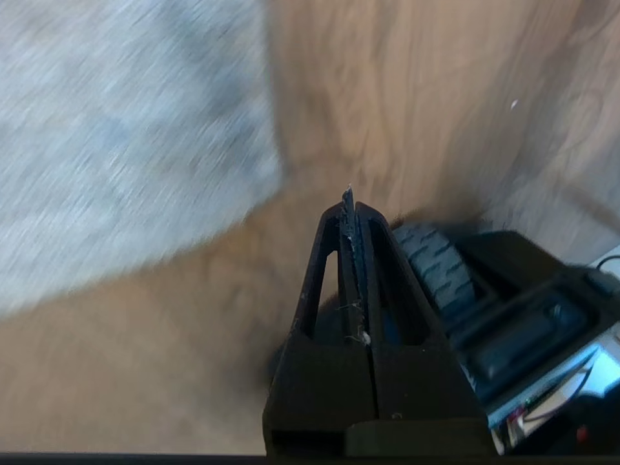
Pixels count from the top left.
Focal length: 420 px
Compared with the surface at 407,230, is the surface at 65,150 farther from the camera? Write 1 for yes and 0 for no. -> 0
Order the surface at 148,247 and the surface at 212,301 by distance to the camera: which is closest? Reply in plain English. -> The closer one is the surface at 148,247.
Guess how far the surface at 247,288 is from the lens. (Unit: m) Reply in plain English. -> It's about 0.490 m away.
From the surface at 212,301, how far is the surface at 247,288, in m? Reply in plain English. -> About 0.043 m apart.
